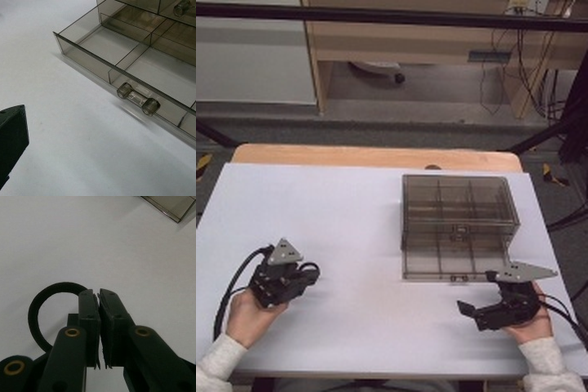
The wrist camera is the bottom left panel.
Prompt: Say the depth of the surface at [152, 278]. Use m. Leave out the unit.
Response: 0.183

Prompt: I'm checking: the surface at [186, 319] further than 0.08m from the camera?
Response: yep

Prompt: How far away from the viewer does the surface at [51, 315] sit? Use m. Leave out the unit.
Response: 0.151

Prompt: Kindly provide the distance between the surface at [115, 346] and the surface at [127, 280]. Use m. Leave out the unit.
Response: 0.110

